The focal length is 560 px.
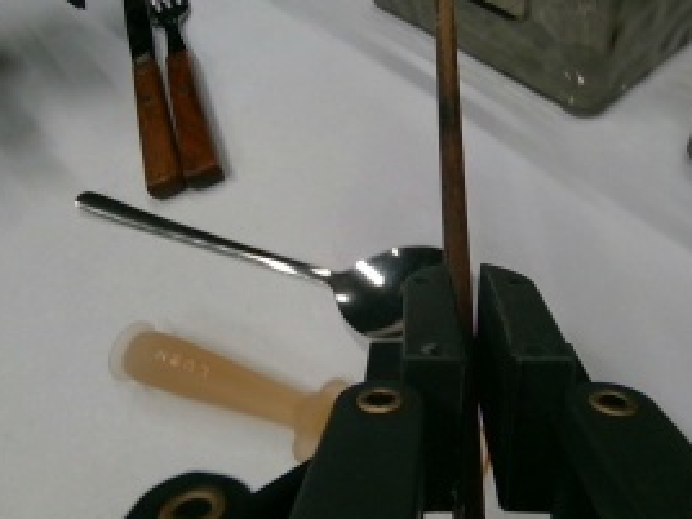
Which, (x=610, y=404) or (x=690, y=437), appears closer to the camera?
(x=610, y=404)

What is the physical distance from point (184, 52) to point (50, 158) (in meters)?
0.09

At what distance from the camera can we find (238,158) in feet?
0.85

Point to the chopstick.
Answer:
(453, 153)

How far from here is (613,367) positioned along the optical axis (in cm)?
16.2

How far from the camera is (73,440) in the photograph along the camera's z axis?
197 millimetres

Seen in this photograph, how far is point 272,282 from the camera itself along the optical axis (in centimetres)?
21.3

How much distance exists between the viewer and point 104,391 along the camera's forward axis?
206mm

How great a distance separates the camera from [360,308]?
186mm

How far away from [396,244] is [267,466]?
88 millimetres

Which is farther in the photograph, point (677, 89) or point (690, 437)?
point (677, 89)

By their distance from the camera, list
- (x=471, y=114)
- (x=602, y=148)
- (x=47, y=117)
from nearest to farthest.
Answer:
(x=602, y=148), (x=471, y=114), (x=47, y=117)

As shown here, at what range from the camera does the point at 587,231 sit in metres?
0.19

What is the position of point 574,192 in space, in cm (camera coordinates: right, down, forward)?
(8.5, -2.5, 20.2)

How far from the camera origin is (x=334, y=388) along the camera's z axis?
17.1 cm

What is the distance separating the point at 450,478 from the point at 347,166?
18.0 cm

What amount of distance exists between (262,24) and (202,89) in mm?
55

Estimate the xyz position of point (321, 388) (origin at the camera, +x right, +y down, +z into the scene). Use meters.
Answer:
(-0.007, 0.040, 0.174)
